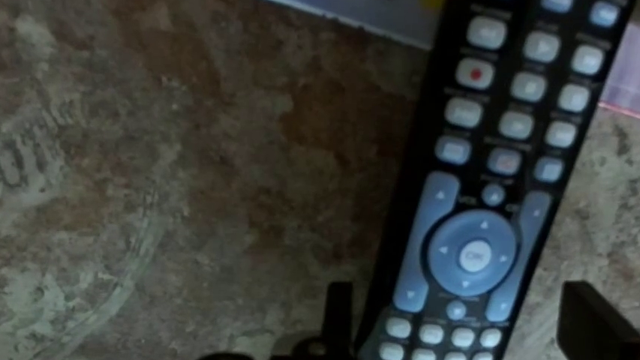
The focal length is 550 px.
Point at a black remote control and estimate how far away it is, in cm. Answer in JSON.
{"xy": [535, 18], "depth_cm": 12.6}
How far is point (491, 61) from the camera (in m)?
0.126
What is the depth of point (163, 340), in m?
0.184
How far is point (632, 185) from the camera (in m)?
0.180
